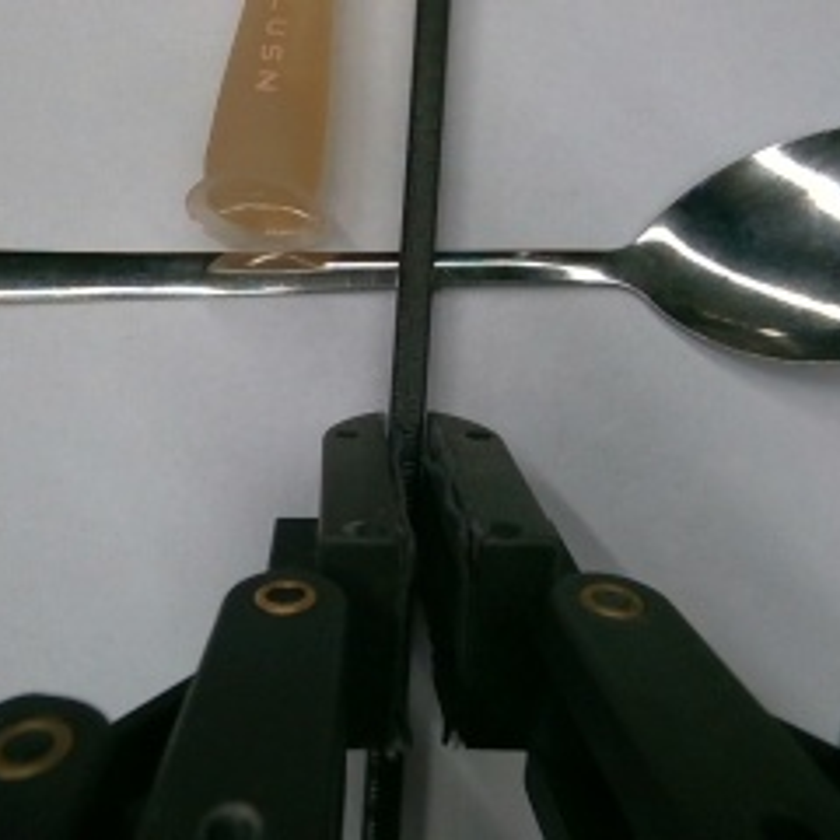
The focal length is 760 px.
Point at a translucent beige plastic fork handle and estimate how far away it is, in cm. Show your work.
Pixel: (253, 201)
Opposite edges: (213, 123), (325, 126)
Span in the image = sqrt((325 - 213)**2 + (126 - 123)**2) = 112 px
Physical span ~ 1.7 cm
Distance = focal length * physical span / span in the image = 760 * 1.7 / 112 = 11.5 cm
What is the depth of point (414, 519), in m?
0.09
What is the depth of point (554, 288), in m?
0.12
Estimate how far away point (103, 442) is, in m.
0.12
